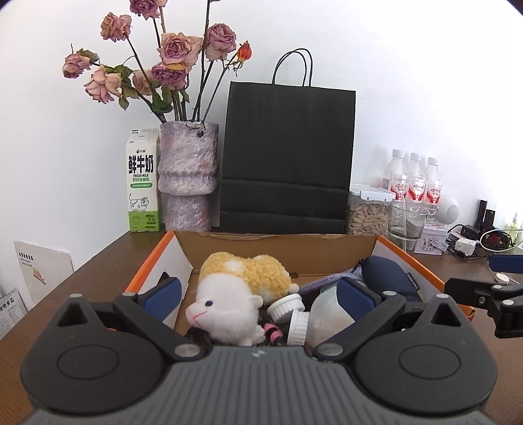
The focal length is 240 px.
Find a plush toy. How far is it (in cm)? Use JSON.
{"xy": [267, 279], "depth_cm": 25.4}
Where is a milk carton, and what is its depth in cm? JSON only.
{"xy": [142, 145], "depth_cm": 46.2}
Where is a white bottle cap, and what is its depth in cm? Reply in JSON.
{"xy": [280, 310], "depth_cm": 23.7}
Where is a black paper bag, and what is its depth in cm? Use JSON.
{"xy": [289, 138], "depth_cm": 44.2}
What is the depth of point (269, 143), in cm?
44.7
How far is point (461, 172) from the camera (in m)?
0.543
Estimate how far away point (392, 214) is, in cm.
46.2
